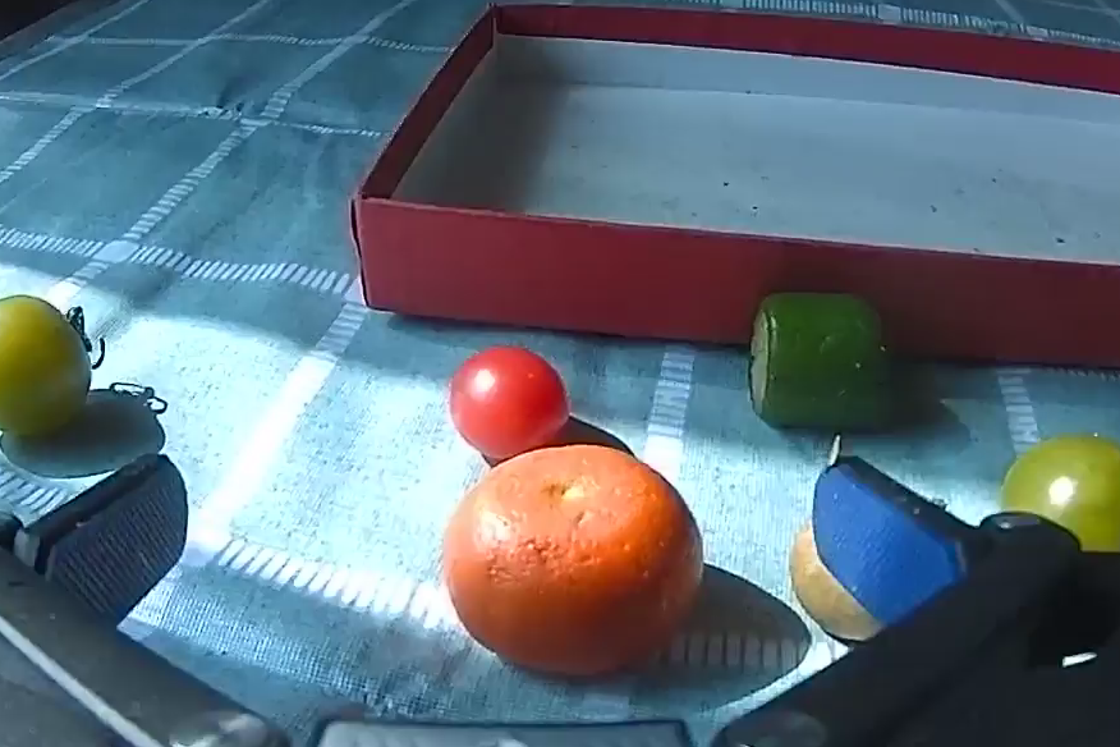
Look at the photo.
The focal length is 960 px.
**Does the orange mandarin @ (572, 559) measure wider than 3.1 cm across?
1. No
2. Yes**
2

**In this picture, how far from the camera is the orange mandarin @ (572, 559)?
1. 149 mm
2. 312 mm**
1

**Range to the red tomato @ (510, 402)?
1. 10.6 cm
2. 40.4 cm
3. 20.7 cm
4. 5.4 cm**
3

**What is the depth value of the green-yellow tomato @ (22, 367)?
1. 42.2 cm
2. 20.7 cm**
2

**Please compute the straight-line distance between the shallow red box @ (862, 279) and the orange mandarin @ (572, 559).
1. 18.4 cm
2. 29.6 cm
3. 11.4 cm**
3

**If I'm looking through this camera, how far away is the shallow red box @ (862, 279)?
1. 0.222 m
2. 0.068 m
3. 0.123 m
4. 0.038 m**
1

